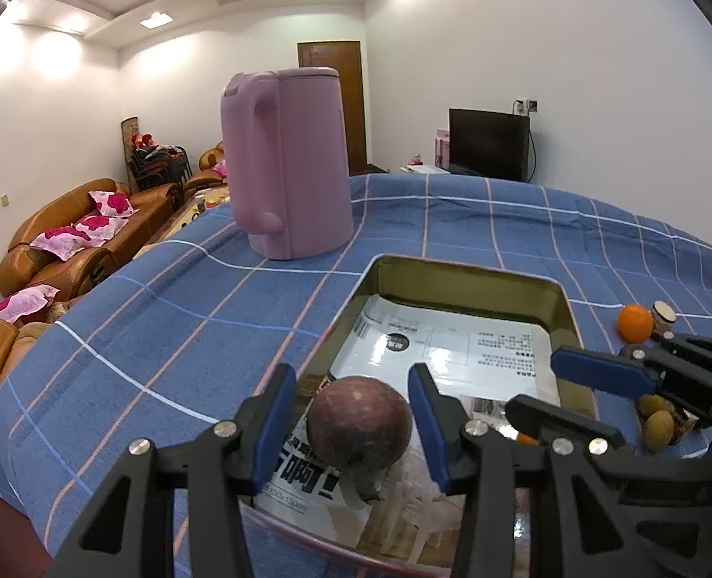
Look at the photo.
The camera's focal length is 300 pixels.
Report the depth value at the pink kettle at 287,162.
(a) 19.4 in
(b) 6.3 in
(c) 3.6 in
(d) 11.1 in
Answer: (d) 11.1 in
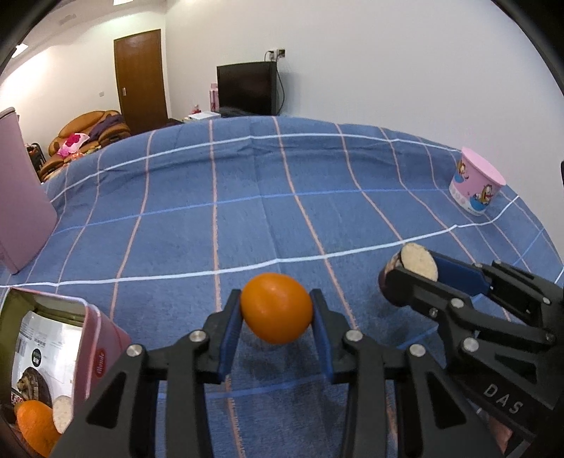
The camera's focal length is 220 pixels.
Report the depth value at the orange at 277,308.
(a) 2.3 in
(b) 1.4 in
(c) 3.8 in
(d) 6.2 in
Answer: (c) 3.8 in
